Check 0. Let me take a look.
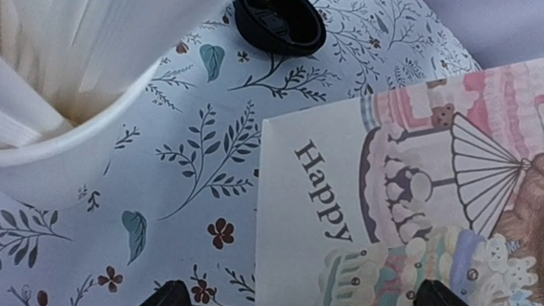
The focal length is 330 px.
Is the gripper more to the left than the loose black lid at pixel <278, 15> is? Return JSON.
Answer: {"answer": false}
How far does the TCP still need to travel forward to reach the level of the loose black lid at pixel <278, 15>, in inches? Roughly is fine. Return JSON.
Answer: {"answer_in": 9}
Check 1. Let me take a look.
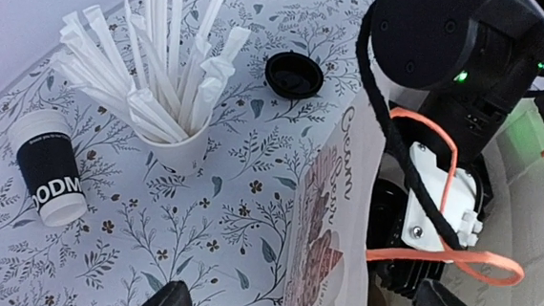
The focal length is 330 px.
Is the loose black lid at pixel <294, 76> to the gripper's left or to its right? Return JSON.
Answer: {"answer": "left"}
